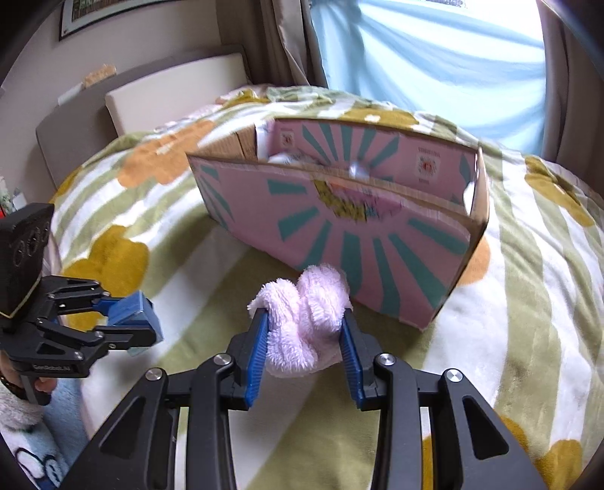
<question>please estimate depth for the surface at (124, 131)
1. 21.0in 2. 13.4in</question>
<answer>1</answer>
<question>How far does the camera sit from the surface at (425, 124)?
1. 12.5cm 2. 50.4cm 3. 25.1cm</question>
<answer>2</answer>
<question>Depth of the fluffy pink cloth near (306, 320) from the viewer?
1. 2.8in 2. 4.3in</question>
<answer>2</answer>
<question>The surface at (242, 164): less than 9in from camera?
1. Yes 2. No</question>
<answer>1</answer>
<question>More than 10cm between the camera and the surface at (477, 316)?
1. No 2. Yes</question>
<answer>2</answer>
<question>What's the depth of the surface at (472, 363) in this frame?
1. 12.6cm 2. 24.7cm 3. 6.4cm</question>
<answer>1</answer>
